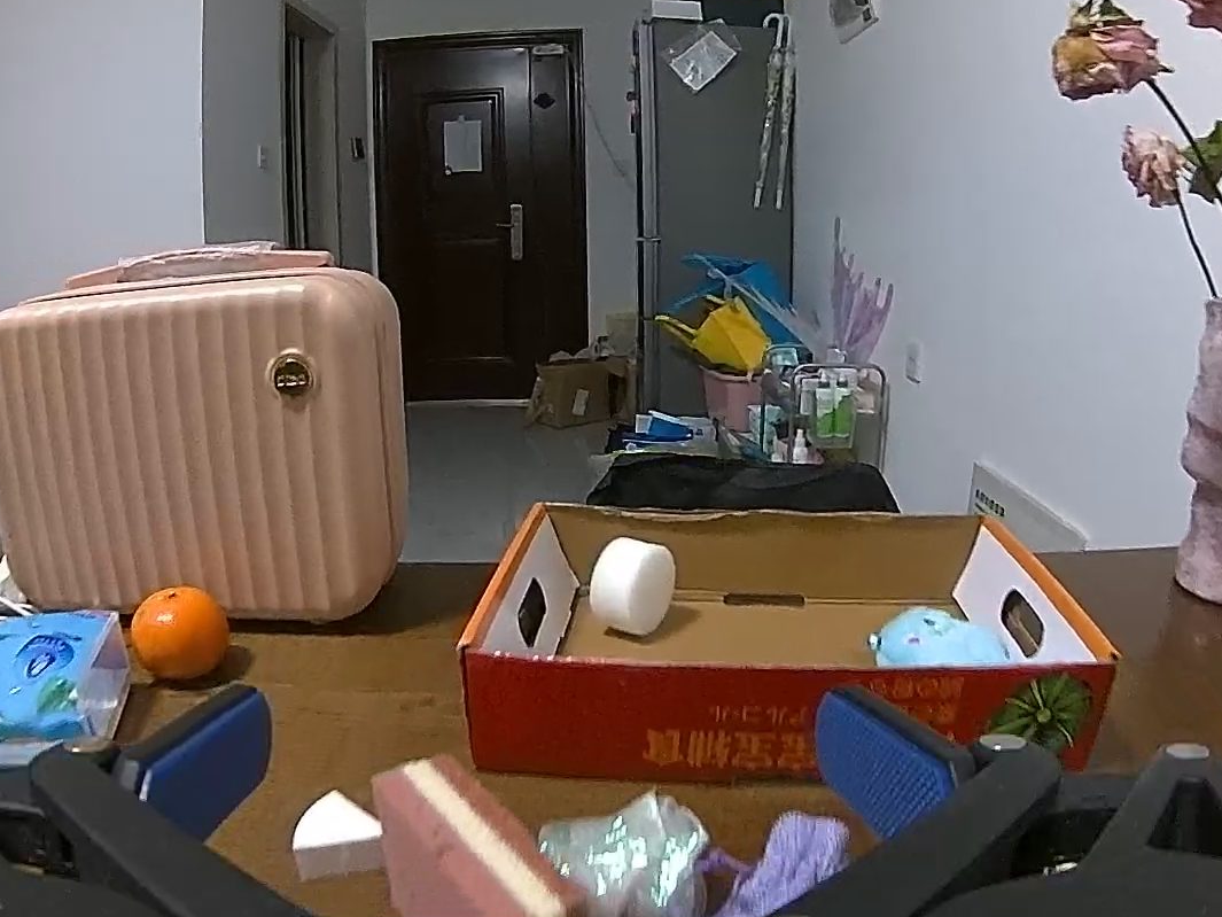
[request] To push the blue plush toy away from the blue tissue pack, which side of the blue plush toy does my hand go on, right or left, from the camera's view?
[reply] Left.
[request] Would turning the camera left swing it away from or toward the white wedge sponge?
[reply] Toward.
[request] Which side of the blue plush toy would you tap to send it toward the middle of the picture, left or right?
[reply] Right.
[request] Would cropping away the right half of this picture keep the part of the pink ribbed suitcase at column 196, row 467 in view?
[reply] Yes.
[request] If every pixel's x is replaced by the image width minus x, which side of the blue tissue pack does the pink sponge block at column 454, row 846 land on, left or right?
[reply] Left.
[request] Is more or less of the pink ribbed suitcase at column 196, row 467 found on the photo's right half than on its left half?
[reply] Less.
